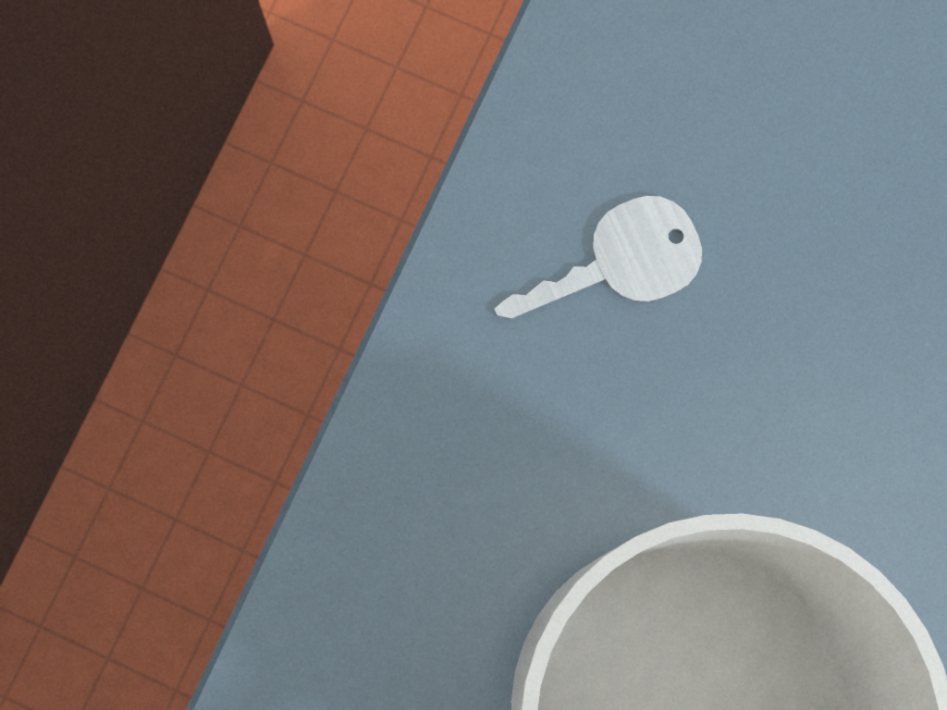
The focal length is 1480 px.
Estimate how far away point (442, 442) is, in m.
0.369
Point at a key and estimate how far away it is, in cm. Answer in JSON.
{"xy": [627, 258], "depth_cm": 37.4}
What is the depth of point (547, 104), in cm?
38.5
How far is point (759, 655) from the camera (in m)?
0.356
